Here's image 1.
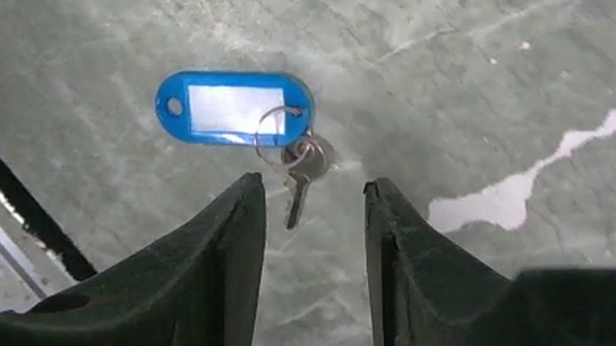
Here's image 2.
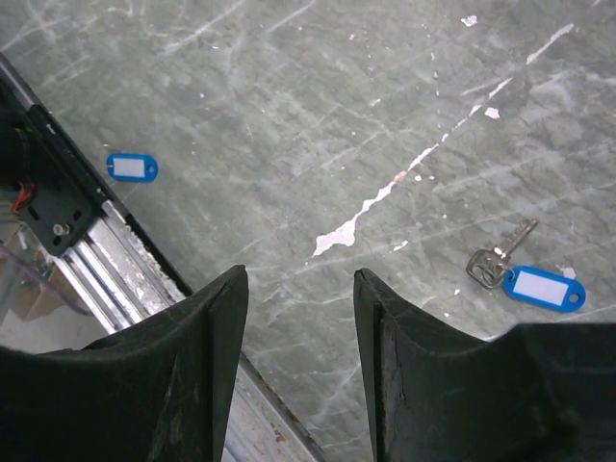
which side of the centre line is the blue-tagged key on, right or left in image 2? Right.
